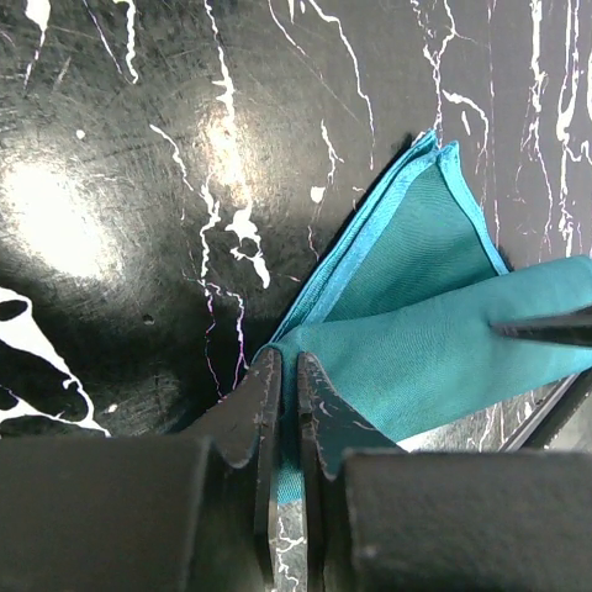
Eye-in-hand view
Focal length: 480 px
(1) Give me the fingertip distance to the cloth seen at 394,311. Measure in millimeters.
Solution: 54
